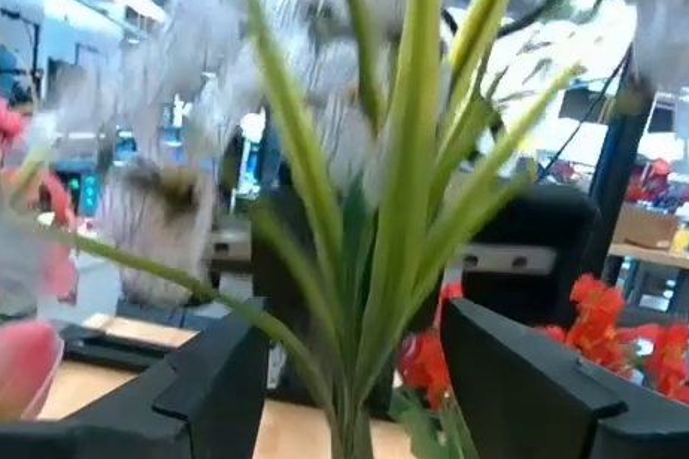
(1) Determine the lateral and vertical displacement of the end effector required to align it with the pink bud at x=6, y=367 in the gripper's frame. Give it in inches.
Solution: 4.6 in left; 1.6 in down
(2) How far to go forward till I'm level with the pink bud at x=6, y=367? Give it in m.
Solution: approx. 0.044 m
